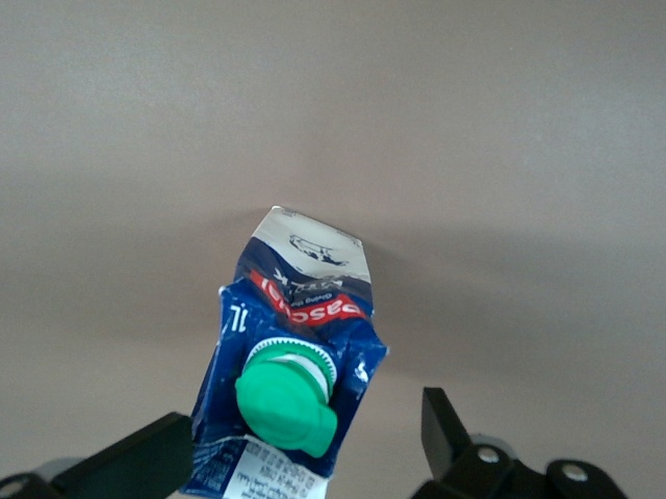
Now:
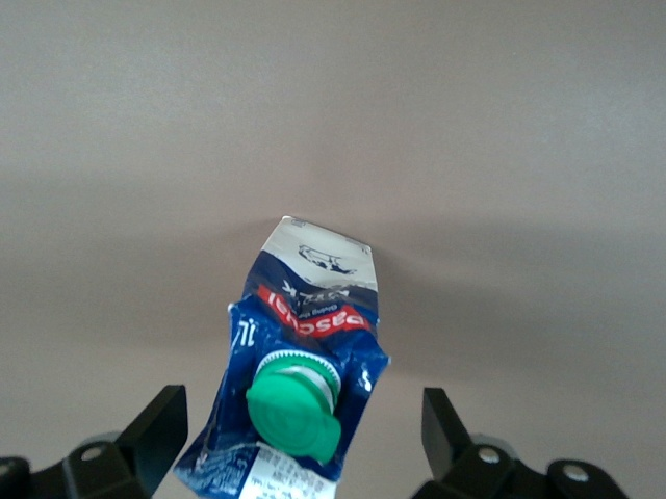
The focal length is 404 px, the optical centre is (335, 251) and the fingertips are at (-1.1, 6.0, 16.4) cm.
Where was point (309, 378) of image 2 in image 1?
[304, 366]
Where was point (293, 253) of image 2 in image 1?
[284, 241]
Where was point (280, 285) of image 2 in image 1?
[271, 272]
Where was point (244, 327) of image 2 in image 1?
[235, 312]
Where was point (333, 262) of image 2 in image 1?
[324, 253]
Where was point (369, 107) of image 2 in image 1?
[364, 97]
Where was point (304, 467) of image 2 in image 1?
[294, 462]
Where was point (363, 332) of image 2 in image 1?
[360, 320]
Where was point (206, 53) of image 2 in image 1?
[197, 34]
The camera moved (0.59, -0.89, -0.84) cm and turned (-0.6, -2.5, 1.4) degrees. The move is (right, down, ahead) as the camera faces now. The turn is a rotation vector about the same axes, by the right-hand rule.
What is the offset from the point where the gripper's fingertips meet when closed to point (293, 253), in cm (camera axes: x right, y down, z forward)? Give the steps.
Match in image 1: (284, 241)
Lens distortion: small
Without the rotation = (284, 241) rotated by (0.6, 2.5, -1.4) degrees = (302, 238)
Parallax in y = 238 - 253 = -15 px
Pixels from centre = 238 - 251 = -13 px
Depth = (focal length * move down - pixels from centre * move ahead) / parallax = (404 * (-0.89) - (-13) * (-0.84)) / (-15) = (-359.56 - 10.92) / (-15) = -370.48 / (-15) = 24.7 cm
Right of the camera = (x - centre x) * depth / focal length = (293 - 335) * 24.7 / 404 = -2.6 cm
Down from the camera = (y - centre y) * depth / focal length = (253 - 251) * 24.7 / 404 = 0.1 cm
Offset = (right, down, depth) - fingertips = (-2.6, 0.1, 24.7) - (-1.1, 6.0, 16.4) = (-1.5, -5.9, 8.3) cm
Would the fingertips close on that exact spot? no
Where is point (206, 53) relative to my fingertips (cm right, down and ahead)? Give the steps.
Match in image 1: (197, 34)
Lens distortion: small
Without the rotation = (197, 34) rotated by (0.6, 2.5, -1.4) degrees = (210, 35)
Parallax in y = 35 - 53 = -18 px
Pixels from centre = 35 - 251 = -216 px
Depth = (focal length * move down - pixels from centre * move ahead) / parallax = (404 * (-0.89) - (-216) * (-0.84)) / (-18) = (-359.56 - 181.44) / (-18) = -541 / (-18) = 30.1 cm
Right of the camera ≈ -9.7 cm
Down from the camera ≈ -14.9 cm
Offset = (right, down, depth) - fingertips = (-9.7, -14.9, 30.1) - (-1.1, 6.0, 16.4) = (-8.6, -20.9, 13.7) cm
Would the fingertips close on that exact spot? no
